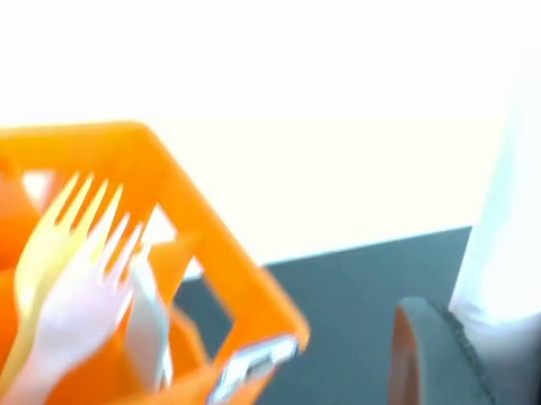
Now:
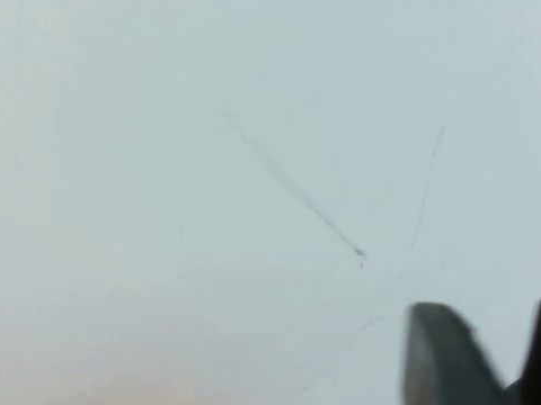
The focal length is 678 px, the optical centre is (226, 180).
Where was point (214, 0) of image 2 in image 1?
out of view
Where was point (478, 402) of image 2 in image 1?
on the gripper
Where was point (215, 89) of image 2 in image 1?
out of view
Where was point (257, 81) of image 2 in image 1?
out of view
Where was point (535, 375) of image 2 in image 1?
on the gripper
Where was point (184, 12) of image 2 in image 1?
out of view
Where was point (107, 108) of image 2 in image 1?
out of view
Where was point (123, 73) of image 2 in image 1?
out of view
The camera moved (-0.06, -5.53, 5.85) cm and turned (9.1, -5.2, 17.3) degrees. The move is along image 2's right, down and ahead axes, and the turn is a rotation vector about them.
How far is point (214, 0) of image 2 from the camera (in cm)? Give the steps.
In image 1: out of view, so can't triangulate
Depth ≈ 24.4 cm
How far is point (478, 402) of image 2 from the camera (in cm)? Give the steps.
In image 1: it moves with the camera, so can't triangulate
Depth ≈ 8.0 cm
